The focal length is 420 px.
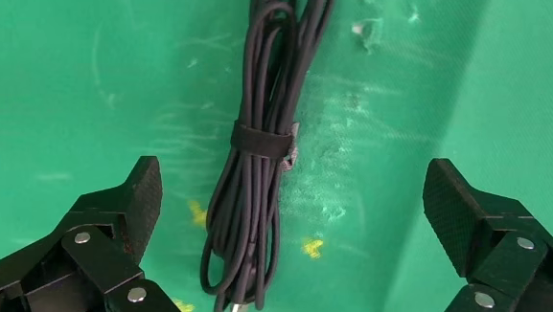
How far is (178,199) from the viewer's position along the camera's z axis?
0.23 metres

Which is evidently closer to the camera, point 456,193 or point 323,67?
point 456,193

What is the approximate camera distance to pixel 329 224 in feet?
0.75

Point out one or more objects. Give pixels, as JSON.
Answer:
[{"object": "cable", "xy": [264, 141]}]

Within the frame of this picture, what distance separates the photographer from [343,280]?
0.24 metres

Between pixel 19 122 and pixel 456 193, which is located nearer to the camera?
pixel 456 193

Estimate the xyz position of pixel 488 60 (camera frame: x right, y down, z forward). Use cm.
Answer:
(10.6, -4.8, 20.8)

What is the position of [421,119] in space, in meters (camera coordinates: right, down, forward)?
(0.075, -0.019, 0.216)

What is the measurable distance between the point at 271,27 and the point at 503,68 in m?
0.12

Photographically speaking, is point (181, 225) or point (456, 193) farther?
point (181, 225)

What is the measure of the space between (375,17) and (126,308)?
0.18m

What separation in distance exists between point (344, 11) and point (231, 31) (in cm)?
5.8

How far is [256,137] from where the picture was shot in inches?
7.86

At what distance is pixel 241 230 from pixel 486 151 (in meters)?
0.13

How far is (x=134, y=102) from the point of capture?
222mm

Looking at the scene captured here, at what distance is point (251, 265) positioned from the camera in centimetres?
22.1

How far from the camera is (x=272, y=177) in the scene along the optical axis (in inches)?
8.38

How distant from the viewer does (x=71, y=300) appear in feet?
0.35
